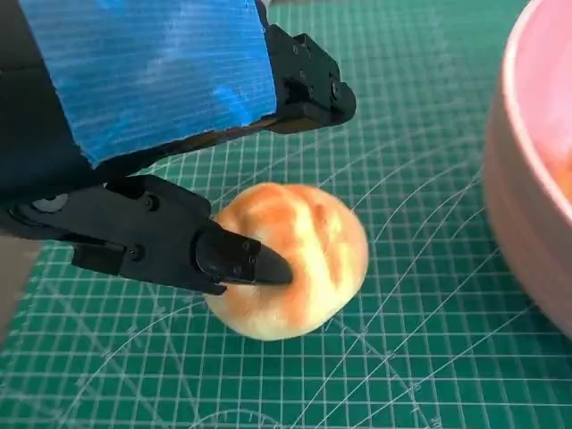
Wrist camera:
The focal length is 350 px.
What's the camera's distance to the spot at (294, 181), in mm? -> 215 mm
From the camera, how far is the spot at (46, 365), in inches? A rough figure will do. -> 7 in
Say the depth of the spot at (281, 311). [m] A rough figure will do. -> 0.14 m
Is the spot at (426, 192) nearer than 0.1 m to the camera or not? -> nope
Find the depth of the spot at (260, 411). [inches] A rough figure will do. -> 6 in
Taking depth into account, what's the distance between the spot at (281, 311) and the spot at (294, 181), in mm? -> 94 mm
